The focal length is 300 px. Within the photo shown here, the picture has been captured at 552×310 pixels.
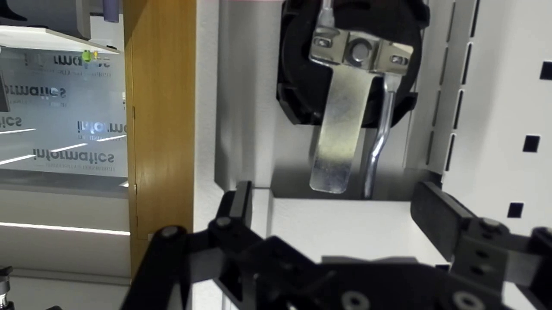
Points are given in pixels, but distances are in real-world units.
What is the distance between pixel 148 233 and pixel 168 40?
1629mm

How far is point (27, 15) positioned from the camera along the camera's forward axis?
6.366 ft

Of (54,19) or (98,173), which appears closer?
(54,19)

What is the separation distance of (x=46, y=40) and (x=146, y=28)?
0.68m

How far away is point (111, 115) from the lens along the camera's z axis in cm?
257.3

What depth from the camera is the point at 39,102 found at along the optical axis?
2.65m

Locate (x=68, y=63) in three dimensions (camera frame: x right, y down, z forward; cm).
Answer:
(-176.3, -79.5, 256.7)

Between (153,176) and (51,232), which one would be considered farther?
(51,232)

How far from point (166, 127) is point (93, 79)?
812mm

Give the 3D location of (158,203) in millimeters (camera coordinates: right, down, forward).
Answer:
(-966, 420, 2510)

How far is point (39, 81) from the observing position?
103.33 inches

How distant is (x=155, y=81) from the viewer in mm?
2394

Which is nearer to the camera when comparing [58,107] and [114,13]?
[114,13]

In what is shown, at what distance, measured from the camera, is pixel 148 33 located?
2.36 m

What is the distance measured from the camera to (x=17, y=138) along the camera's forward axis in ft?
8.93

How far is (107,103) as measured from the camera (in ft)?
8.41

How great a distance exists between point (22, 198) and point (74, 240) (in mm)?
641
